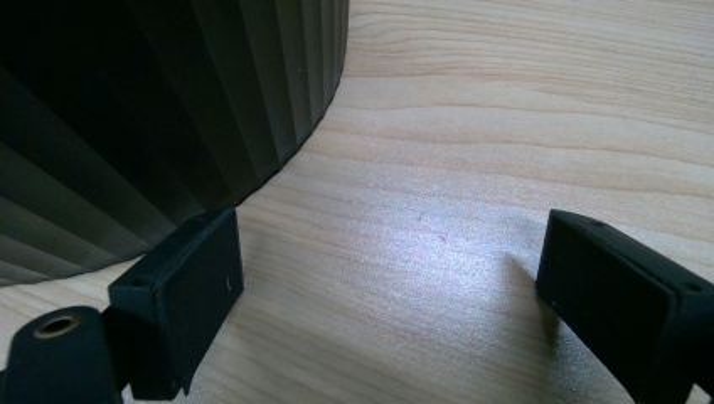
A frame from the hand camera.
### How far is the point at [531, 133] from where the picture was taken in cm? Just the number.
12.5

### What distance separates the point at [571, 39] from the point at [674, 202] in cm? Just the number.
7.6

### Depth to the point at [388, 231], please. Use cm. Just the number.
10.8

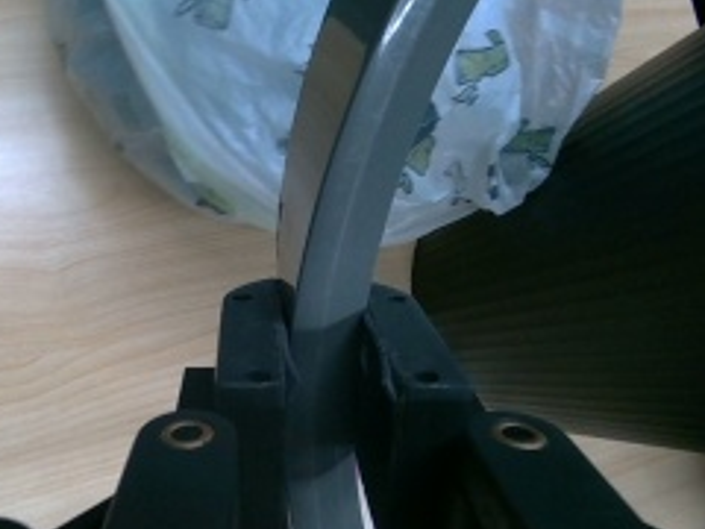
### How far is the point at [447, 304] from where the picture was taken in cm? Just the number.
42.8

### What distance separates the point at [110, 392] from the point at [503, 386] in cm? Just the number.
23.8

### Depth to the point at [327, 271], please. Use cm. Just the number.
8.9

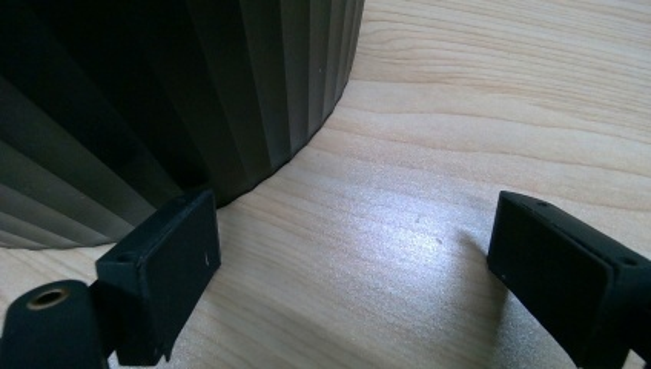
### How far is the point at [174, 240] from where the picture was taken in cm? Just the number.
6.4

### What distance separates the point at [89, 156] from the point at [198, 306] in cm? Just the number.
5.2

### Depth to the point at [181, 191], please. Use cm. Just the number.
7.8

